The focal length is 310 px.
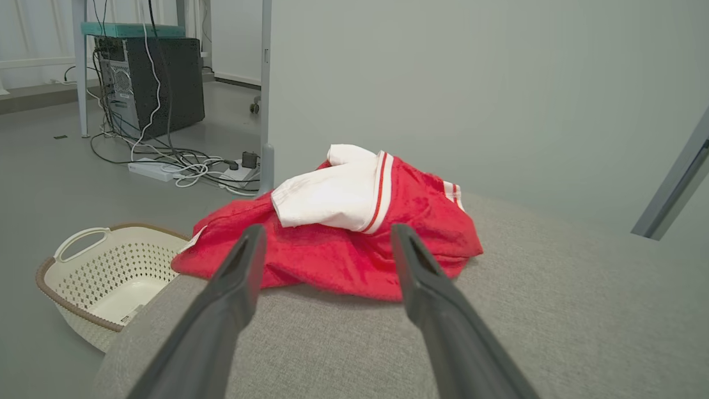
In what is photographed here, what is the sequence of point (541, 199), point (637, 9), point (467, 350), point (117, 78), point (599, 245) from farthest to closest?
point (117, 78), point (541, 199), point (637, 9), point (599, 245), point (467, 350)

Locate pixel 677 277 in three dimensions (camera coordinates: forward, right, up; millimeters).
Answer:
(353, 367, -89)

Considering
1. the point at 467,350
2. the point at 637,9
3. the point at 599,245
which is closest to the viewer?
the point at 467,350

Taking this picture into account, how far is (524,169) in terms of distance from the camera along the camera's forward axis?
29.95 inches

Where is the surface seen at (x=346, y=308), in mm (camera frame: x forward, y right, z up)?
(252, -7, -90)

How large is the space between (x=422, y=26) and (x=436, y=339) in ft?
2.581

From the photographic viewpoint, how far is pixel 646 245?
16.56 inches

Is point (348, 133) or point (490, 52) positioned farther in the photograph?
point (348, 133)

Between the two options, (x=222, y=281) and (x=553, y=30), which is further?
(x=553, y=30)

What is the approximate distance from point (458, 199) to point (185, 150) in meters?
1.448

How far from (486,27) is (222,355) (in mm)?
798

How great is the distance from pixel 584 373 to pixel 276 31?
914 millimetres

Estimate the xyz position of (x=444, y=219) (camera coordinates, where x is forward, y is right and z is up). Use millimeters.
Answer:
(299, 85, -19)

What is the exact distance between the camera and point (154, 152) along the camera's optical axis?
136.1 centimetres

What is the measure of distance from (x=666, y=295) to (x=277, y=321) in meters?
0.390

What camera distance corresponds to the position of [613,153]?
0.691 metres

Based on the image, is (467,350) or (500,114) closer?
(467,350)

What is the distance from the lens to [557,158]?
0.729 m

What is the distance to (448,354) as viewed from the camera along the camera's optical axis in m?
0.065

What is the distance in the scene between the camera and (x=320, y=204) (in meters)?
0.275

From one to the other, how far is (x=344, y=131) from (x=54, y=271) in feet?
2.365

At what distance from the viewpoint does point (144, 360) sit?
18.8 cm

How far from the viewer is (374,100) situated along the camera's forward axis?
2.668 ft
